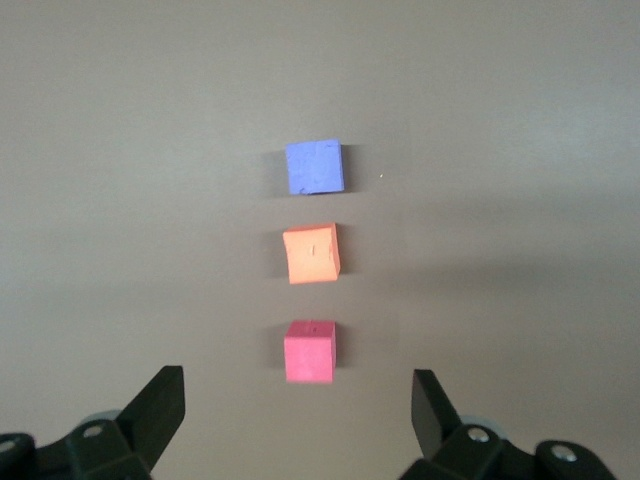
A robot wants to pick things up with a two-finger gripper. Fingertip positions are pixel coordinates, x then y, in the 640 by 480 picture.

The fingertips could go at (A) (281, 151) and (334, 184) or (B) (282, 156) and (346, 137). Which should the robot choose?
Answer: B

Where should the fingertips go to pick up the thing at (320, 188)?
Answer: [[284, 171], [351, 165]]

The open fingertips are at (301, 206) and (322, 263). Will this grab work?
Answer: No

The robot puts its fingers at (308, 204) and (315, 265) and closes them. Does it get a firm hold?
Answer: No

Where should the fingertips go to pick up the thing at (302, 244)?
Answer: [[283, 254], [345, 249]]

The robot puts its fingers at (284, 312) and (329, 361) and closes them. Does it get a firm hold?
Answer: No

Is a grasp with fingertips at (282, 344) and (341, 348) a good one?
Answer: Yes

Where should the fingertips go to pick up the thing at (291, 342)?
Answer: [[282, 348], [341, 349]]

